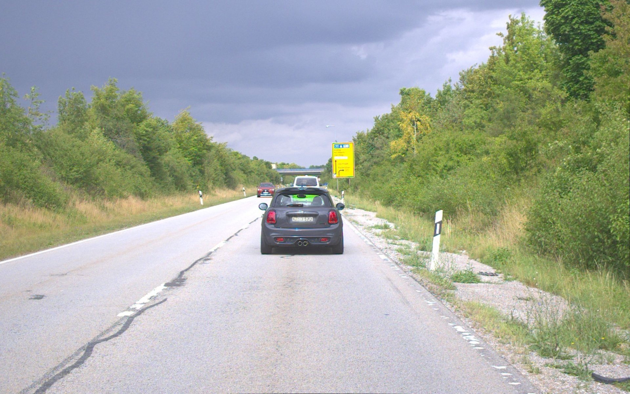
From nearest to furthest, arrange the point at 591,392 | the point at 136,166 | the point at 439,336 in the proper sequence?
the point at 591,392 → the point at 439,336 → the point at 136,166

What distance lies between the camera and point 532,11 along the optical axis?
48218mm

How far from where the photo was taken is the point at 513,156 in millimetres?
39612

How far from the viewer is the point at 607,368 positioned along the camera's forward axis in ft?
30.9

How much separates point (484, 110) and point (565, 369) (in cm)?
4264

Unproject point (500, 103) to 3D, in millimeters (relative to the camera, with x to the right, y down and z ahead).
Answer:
(8708, -4142, 52199)

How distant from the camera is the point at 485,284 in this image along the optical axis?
1783cm

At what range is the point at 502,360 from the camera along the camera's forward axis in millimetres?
9555

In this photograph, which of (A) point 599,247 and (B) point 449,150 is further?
(B) point 449,150

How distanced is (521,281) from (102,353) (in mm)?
10860

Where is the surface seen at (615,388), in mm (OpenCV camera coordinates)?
(2249, 1440, 8358)

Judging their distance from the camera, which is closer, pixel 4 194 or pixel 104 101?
pixel 4 194

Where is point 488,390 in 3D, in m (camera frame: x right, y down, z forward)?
(1.27, 1.43, 8.18)

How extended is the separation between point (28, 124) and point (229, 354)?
43.5 metres

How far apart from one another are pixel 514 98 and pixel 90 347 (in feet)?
127

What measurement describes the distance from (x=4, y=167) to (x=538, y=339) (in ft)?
102

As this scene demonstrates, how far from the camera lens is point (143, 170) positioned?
7070cm

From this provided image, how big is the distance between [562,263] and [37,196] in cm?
2539

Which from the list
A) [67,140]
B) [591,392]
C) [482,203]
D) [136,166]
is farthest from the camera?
[136,166]

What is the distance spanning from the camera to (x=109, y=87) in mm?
74730

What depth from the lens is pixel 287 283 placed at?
16.7 metres

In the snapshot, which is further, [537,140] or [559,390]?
[537,140]

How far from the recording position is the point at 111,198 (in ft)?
173
